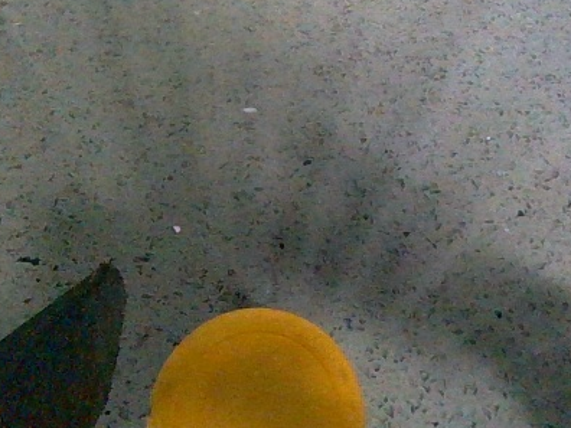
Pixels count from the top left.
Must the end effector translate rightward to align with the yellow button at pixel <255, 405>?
no
